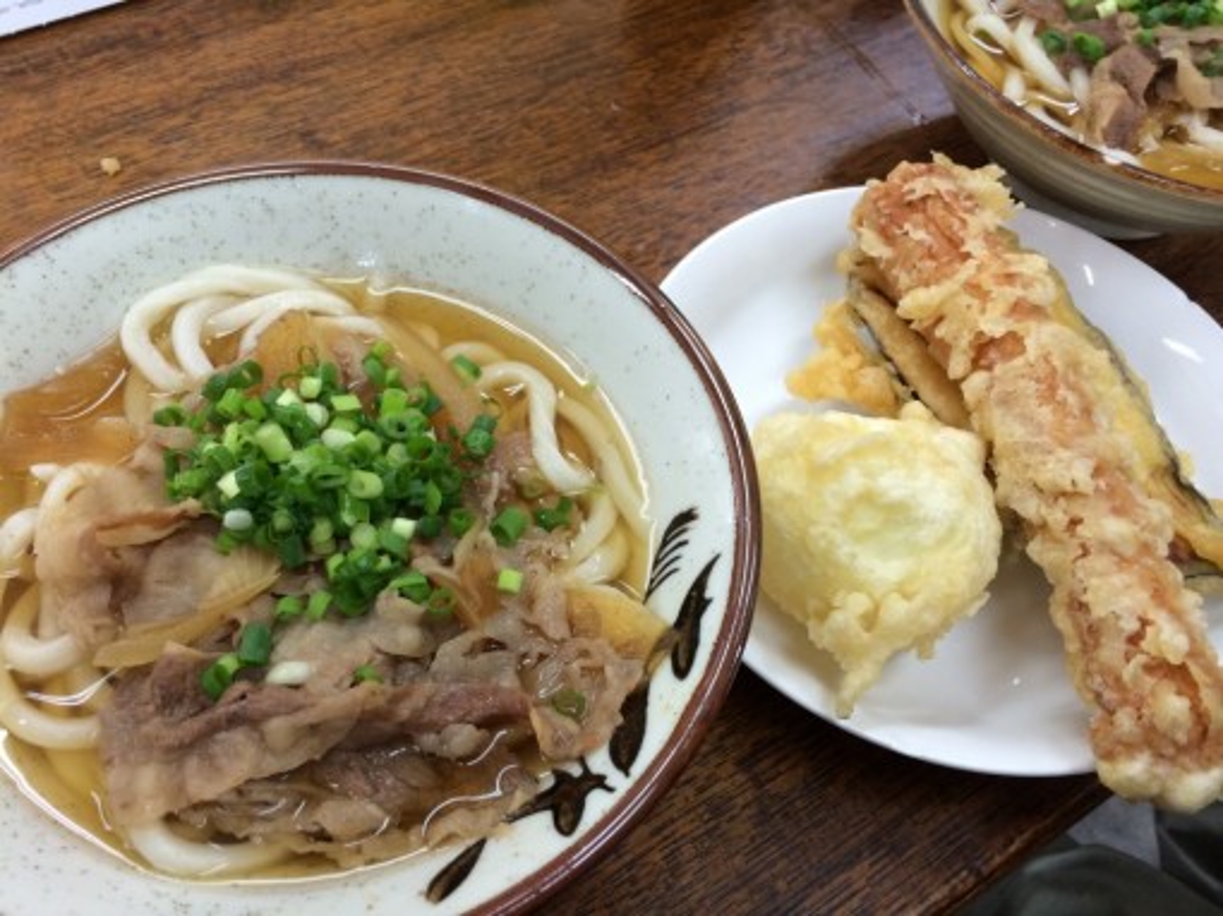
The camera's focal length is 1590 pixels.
1. How far does the spot at pixel column 372, row 588 lie from the point of view of this shot in mm?
That's 398 mm.
2. how far away is the tempura piece at column 874, row 533 from the camera in this shot
[mm]
About 446 mm.
3. How far back from the lens is the spot at pixel column 1185, row 161 in mm?
That's 560 mm.
4. What's the distance to the spot at pixel column 8, row 485 from the camera position in mm?
Somewhere near 430 mm.
5. What's the camera's distance to the spot at pixel column 77, row 37 in mm?
Somewhere near 560 mm.
6. How far would I have to move to get from the tempura piece at column 874, row 533 to the spot at pixel column 372, row 588 in a straight line in mm?
About 142 mm.
7. distance from the spot at pixel column 8, row 485 to the spot at pixel column 77, row 37 in mm?
Just about 204 mm.
